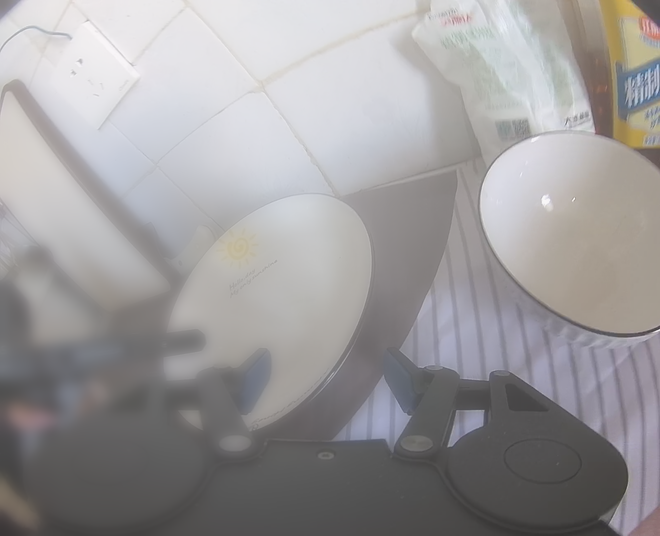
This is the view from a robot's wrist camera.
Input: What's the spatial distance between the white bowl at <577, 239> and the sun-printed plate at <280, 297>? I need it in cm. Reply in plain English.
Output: From the white bowl at <577, 239> to the sun-printed plate at <280, 297> it is 21.1 cm.
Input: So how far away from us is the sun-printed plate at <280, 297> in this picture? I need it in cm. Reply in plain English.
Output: The depth of the sun-printed plate at <280, 297> is 24.0 cm.
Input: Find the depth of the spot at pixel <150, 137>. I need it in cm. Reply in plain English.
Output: The camera's distance to the spot at pixel <150, 137> comes out to 24.2 cm.
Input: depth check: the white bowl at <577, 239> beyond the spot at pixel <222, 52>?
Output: no
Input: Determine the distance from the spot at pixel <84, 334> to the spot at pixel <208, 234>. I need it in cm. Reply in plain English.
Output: The distance separating the spot at pixel <84, 334> and the spot at pixel <208, 234> is roughly 38.0 cm.
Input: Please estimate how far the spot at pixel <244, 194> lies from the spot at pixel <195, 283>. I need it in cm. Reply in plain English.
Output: The spot at pixel <244, 194> and the spot at pixel <195, 283> sit about 10.4 cm from each other.
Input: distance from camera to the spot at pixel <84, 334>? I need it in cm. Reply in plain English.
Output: Along the camera's viewing axis, the spot at pixel <84, 334> is 44.0 cm out.
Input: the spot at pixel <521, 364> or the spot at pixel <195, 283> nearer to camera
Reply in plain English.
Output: The spot at pixel <521, 364> and the spot at pixel <195, 283> differ in depth, and the closer of them is the spot at pixel <521, 364>.
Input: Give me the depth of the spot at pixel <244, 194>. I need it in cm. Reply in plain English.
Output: The estimated depth of the spot at pixel <244, 194> from the camera is 30.3 cm.
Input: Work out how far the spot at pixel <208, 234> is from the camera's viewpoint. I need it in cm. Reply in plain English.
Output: In this image, the depth of the spot at pixel <208, 234> is roughly 31.7 cm.
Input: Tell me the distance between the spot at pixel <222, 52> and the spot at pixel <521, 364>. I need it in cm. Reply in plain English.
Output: The actual distance between the spot at pixel <222, 52> and the spot at pixel <521, 364> is close to 28.6 cm.
